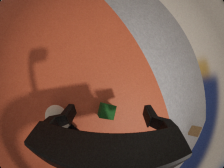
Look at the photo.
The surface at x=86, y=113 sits 6 inches from the camera.
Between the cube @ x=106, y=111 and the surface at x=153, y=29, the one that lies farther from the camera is the surface at x=153, y=29.
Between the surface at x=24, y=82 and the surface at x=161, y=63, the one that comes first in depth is the surface at x=24, y=82.
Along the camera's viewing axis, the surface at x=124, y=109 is 7 inches out.
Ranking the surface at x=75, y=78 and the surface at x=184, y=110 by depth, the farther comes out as the surface at x=184, y=110.
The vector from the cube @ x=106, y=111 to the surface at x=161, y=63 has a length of 66 inches.
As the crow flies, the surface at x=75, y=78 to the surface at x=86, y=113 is 3 inches.
